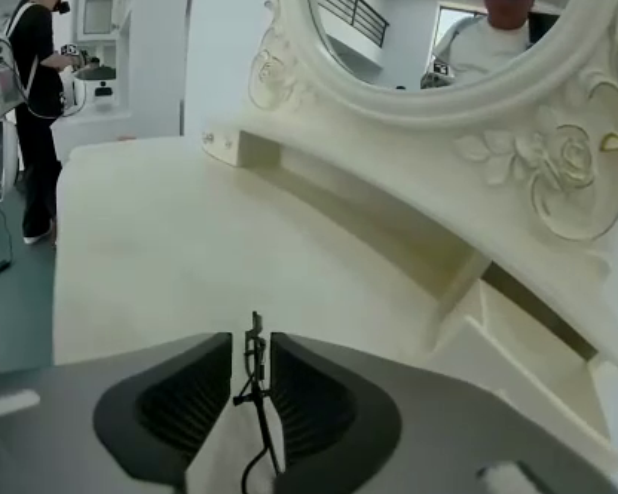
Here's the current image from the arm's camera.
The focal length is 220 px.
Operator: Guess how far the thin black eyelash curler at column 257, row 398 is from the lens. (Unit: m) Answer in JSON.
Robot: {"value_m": 0.124}
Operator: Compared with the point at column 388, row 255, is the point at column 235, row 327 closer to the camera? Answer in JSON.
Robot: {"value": true}
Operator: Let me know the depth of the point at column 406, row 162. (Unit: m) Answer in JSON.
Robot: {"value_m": 0.307}
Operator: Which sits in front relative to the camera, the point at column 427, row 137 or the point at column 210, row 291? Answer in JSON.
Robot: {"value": "point at column 210, row 291"}
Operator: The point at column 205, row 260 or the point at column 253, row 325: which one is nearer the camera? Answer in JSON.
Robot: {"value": "point at column 253, row 325"}
